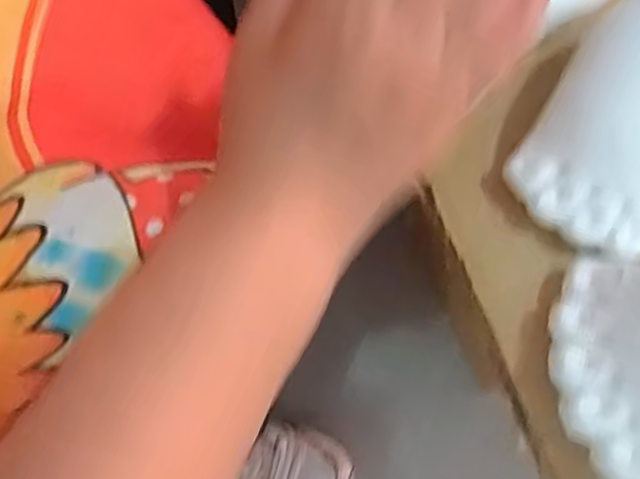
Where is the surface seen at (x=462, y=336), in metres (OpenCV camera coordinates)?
(0.147, 0.098, 0.678)

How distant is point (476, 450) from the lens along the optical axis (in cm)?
64.9

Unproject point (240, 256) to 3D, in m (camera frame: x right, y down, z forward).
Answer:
(-0.027, 0.006, 0.233)

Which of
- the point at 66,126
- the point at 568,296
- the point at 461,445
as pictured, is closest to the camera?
the point at 568,296

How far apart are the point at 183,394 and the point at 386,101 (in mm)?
119

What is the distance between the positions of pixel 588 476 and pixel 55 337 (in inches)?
8.15

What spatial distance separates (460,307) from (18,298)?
496 millimetres

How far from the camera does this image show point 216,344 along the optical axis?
0.764ft

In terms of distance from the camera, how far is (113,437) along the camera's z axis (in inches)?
8.83

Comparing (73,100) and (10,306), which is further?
(73,100)

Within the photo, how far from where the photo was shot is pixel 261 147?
8.86 inches

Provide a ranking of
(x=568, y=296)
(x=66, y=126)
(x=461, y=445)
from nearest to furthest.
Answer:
(x=568, y=296) < (x=66, y=126) < (x=461, y=445)

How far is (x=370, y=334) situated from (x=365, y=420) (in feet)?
0.281

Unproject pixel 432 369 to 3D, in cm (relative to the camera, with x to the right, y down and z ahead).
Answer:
(11.6, 13.2, 68.1)

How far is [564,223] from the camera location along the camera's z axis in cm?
26.4

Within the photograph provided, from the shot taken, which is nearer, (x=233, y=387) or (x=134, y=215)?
(x=233, y=387)

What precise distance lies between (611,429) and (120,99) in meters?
0.277

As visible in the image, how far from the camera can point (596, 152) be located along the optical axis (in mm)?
255

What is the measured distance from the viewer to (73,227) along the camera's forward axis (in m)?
0.265

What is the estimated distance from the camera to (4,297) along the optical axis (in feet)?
0.855

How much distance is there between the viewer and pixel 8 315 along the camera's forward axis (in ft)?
0.857

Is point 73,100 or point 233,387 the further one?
point 73,100

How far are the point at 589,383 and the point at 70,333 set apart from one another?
0.195 metres
